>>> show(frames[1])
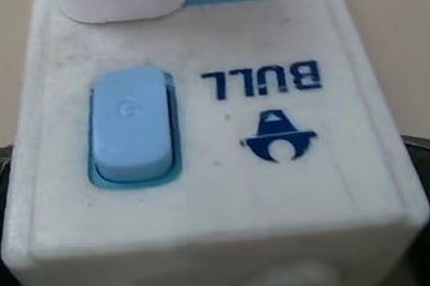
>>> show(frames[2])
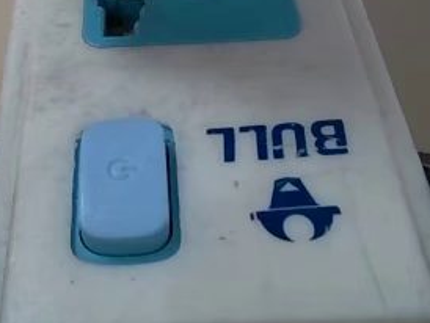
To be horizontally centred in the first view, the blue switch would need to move right.
